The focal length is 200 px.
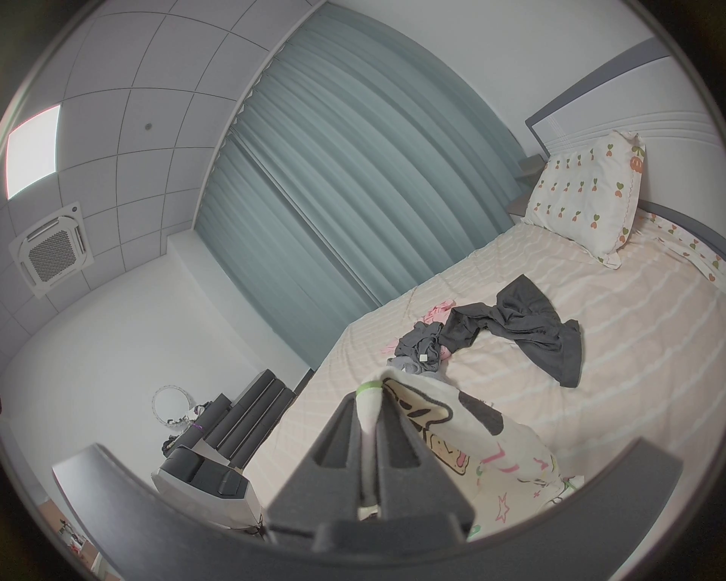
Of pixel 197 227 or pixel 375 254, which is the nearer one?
pixel 375 254

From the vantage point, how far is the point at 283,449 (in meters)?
0.74

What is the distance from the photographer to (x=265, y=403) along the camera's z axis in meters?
2.08

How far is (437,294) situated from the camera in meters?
1.02

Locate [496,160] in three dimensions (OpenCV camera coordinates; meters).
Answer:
(0.943, -0.911, 1.045)

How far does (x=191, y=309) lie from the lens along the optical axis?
2252 millimetres

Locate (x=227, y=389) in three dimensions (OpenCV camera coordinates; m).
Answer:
(-1.793, 1.312, 2.108)

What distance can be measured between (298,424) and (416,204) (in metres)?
1.61

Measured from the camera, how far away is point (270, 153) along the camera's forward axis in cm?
151.9

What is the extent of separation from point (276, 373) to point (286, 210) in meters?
2.05

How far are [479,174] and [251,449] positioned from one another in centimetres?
332.2

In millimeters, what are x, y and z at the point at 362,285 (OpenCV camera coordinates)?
(3, -46, 1831)

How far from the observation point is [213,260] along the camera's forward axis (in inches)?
96.34

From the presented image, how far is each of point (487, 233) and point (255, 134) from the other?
229.1 cm

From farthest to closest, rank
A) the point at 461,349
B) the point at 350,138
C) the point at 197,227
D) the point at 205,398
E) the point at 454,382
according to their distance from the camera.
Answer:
the point at 197,227 > the point at 205,398 > the point at 350,138 > the point at 461,349 > the point at 454,382

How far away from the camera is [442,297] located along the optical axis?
0.96m

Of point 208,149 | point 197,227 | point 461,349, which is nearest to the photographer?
point 461,349

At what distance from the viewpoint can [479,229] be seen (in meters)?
1.29

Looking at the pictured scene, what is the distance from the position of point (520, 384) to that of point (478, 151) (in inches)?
57.38

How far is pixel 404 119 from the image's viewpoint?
110.7 centimetres

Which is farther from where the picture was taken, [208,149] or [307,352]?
[307,352]

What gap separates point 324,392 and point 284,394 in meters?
1.73

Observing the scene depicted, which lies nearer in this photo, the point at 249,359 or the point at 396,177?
the point at 396,177
